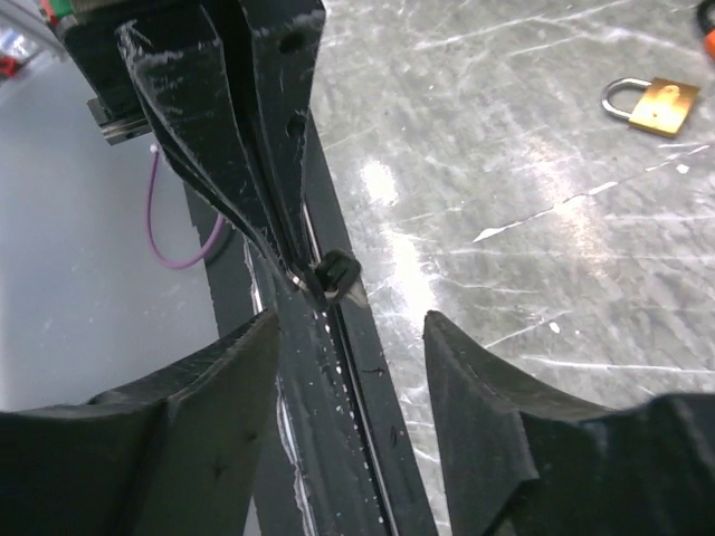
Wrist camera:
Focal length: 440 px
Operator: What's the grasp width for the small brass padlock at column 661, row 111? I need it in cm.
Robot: 3.7 cm.
